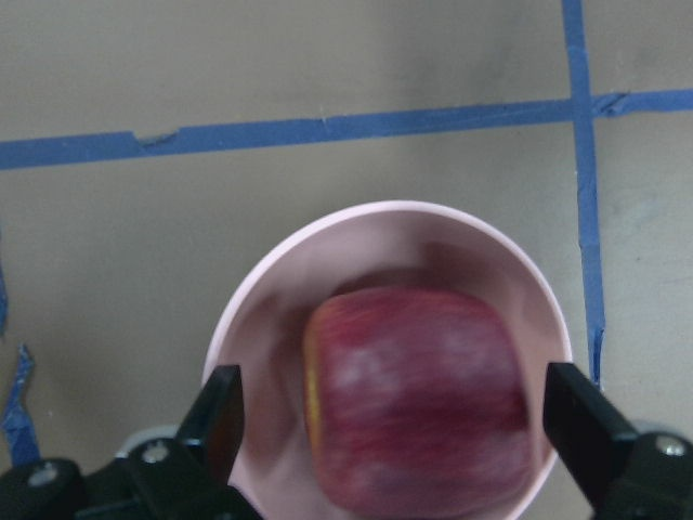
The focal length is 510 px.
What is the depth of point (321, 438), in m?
0.147
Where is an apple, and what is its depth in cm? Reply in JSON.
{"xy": [417, 419], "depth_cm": 14.5}
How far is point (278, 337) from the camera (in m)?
0.187
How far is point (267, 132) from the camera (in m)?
0.199
